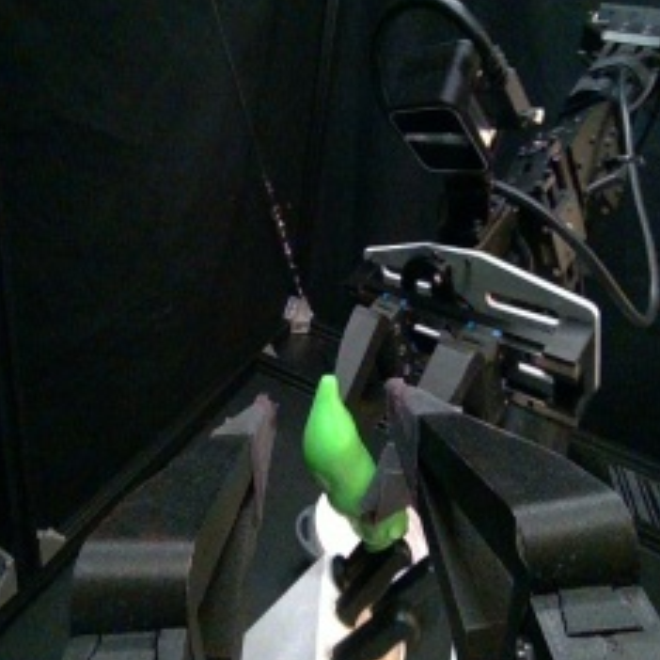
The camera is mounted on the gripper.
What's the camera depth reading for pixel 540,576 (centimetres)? 7.1cm
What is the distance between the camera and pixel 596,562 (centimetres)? 7.2cm
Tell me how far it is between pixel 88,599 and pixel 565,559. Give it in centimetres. 7.6cm
